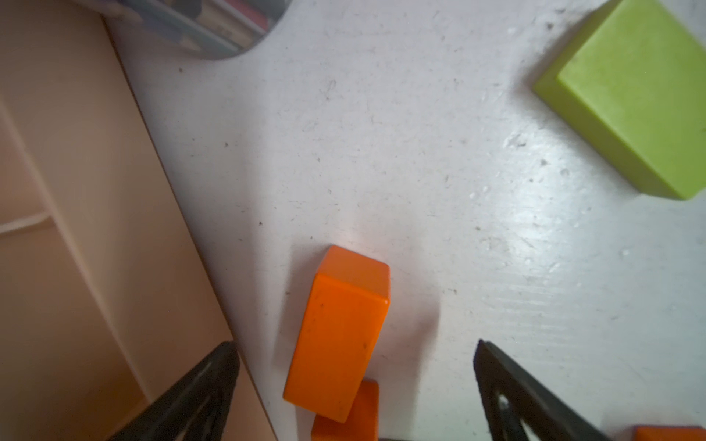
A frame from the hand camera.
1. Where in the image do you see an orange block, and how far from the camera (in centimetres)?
[338, 332], 9.4cm
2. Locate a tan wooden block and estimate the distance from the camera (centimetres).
I can't tell, because I don't see any tan wooden block.
